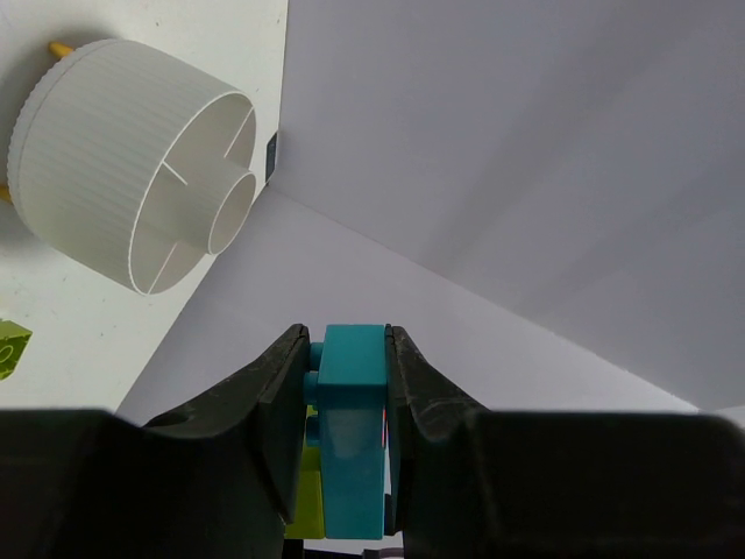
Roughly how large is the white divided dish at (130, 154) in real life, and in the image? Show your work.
Actual span ~ 13.2 cm
Edges: (84, 264), (184, 63)
Apparent span = sqrt((184 - 84)**2 + (264 - 63)**2) = 225 px
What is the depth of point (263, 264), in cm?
82.0
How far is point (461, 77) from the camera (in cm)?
51.9
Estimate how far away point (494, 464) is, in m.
0.034
